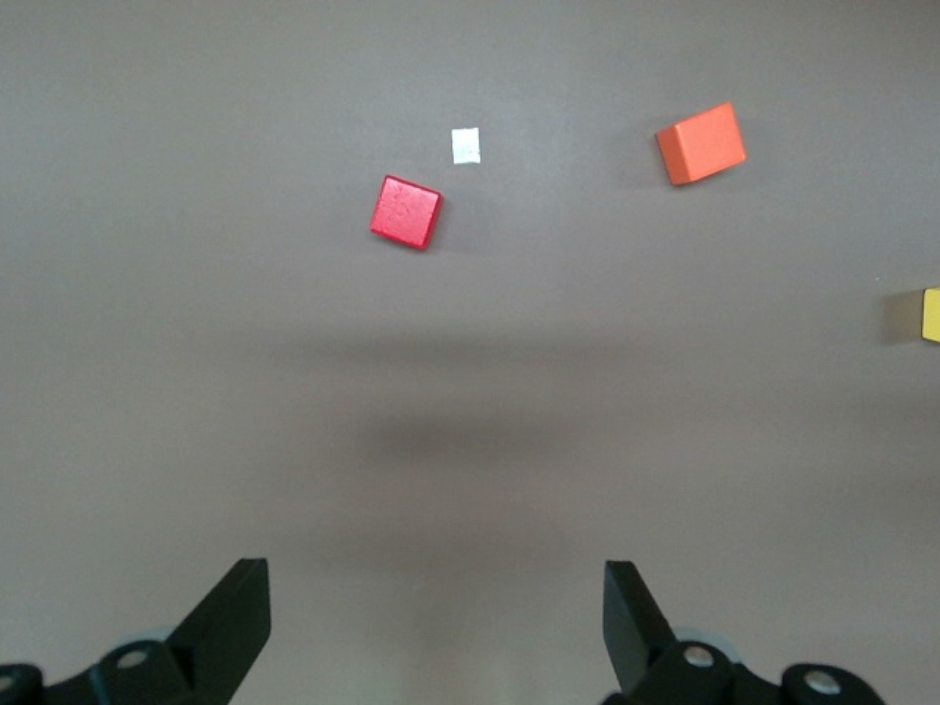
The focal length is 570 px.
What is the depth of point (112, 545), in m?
0.60
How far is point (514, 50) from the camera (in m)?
0.50
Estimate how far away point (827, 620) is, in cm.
62.7
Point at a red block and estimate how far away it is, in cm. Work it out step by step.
Location: (406, 206)
Endpoints: (376, 202), (434, 222)
Apparent span = √((434 − 376)² + (222 − 202)²) = 61 px
True span ≈ 5.2 cm
Distance = focal length × true span ÷ apparent span = 570 × 5.2 ÷ 61 = 48.6 cm
